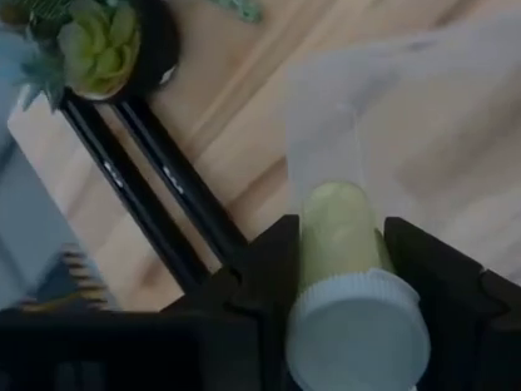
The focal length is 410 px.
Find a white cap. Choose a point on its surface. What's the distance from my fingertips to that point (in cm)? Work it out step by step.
Where the fingertips would meet: pixel (348, 239), depth: about 11.0 cm
White cap: pixel (360, 342), depth: about 7.4 cm
Forward = object depth - fingertip depth = 7.4 - 11.0 = -3.6 cm
Right of the fingertips: about -0.1 cm
Down from the fingertips: about 1.3 cm
Total distance = sqrt(forward^2 + right^2 + down^2) = sqrt((-3.6)^2 + (-0.1)^2 + 1.3^2) = 3.8 cm
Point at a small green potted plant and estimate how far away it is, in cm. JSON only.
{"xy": [75, 3], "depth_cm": 27.8}
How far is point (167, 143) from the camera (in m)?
0.354
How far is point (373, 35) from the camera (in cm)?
27.1
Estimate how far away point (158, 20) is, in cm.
30.3
